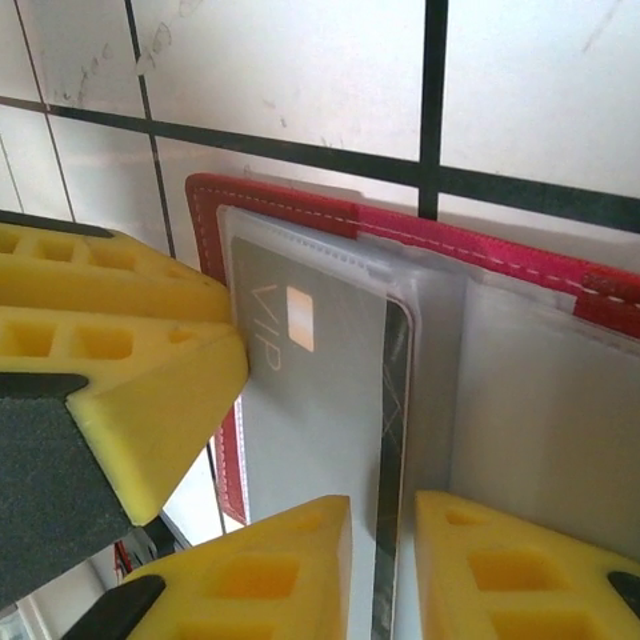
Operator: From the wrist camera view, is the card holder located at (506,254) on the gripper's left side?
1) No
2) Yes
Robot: 1) No
